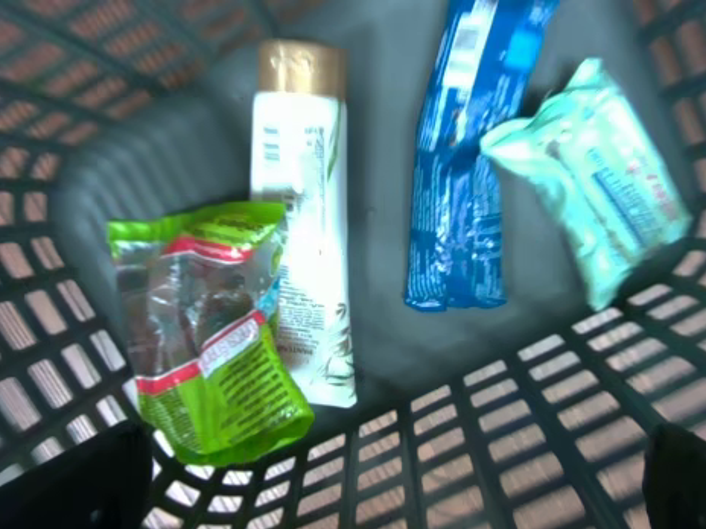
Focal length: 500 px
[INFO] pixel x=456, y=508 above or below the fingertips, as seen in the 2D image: below
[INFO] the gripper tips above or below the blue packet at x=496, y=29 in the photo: below
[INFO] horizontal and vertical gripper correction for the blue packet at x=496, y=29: 55 mm right / 74 mm up
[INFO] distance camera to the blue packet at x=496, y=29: 258 mm
